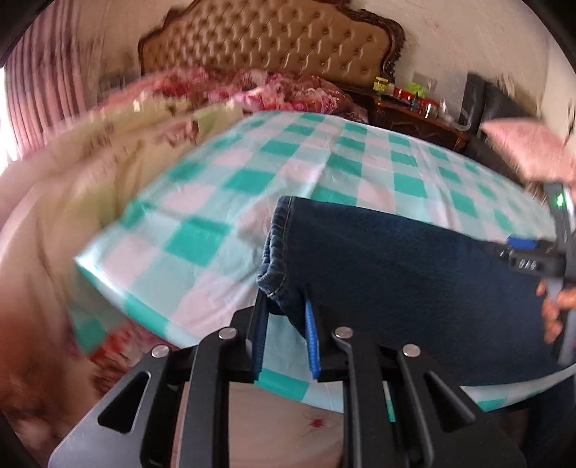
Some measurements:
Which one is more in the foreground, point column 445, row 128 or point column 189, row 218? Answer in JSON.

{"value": "point column 189, row 218"}

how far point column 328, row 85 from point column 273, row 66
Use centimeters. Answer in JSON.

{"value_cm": 50.2}

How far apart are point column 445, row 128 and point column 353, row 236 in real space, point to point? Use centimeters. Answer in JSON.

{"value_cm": 115.8}

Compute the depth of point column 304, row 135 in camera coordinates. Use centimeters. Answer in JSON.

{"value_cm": 43.2}

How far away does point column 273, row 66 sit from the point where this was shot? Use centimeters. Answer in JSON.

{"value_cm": 121.1}

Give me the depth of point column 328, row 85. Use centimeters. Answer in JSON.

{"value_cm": 102.5}

